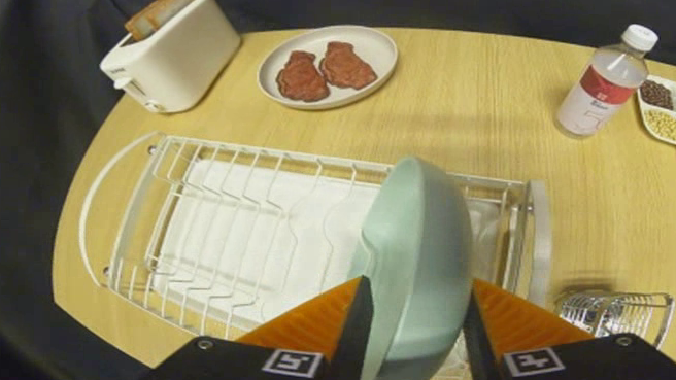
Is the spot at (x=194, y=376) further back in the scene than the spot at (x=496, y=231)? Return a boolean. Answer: False
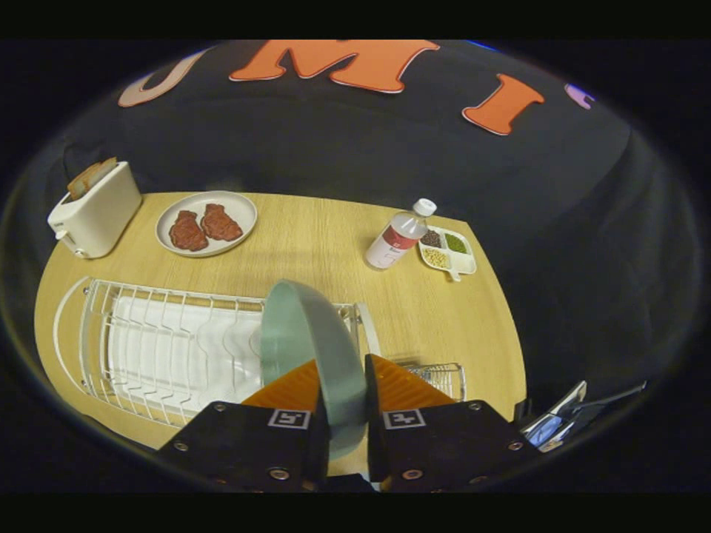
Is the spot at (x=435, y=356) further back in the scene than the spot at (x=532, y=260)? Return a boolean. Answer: False
